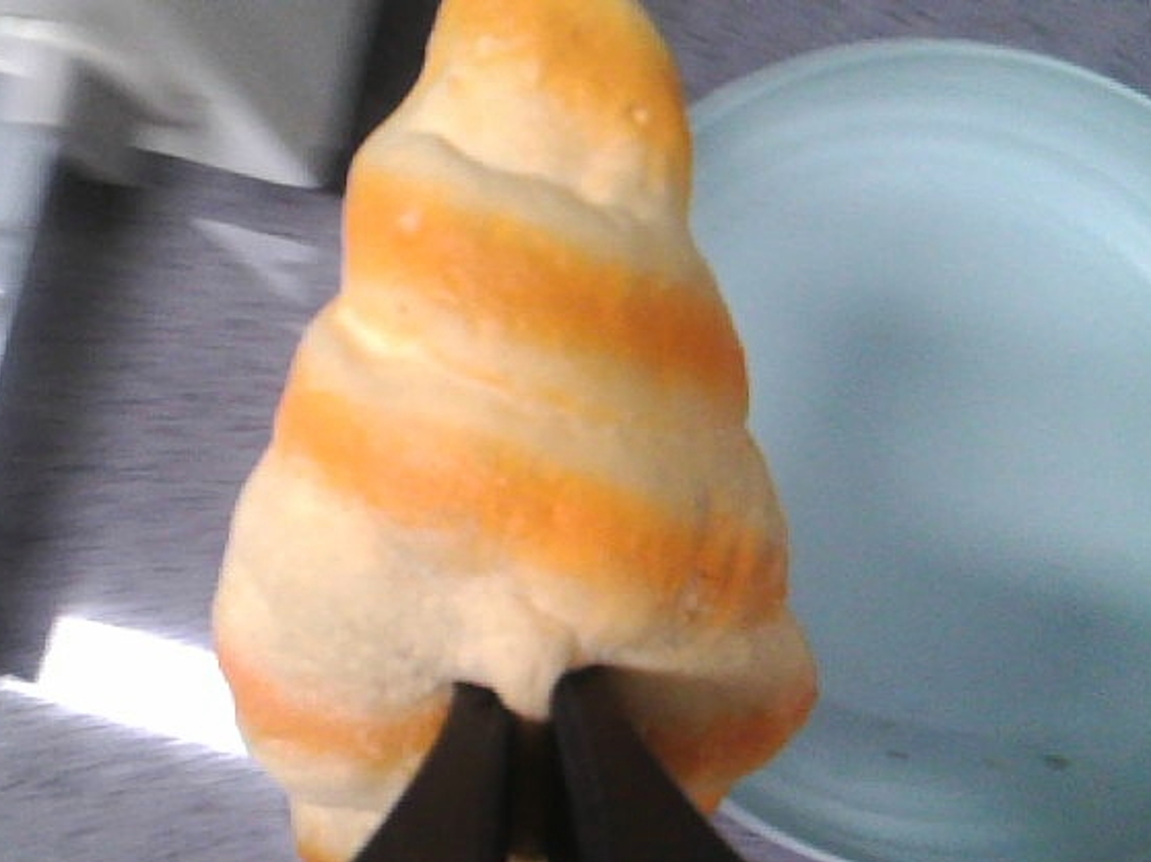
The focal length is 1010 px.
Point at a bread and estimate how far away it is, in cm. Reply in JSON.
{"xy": [512, 392], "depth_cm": 10.4}
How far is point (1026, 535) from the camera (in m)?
0.263
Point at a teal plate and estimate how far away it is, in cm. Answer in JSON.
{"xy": [945, 434], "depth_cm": 26.7}
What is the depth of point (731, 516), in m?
0.112
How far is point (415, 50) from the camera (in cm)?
29.0
